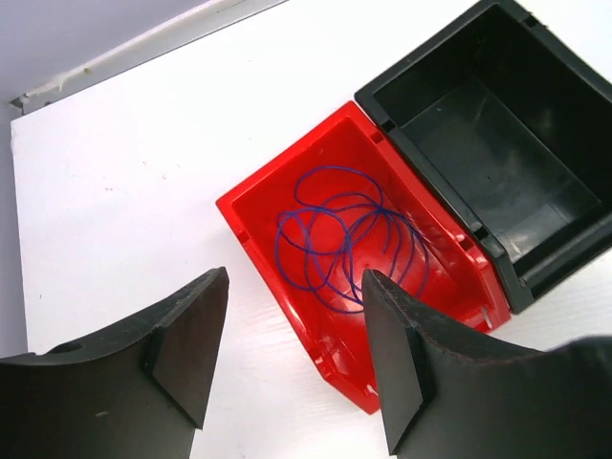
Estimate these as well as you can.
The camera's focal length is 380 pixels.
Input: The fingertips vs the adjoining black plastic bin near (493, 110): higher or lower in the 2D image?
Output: Lower
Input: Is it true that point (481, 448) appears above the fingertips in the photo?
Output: No
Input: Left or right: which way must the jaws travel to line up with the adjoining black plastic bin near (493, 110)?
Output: Right
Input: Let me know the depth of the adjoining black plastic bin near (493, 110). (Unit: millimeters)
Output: Approx. 302 mm
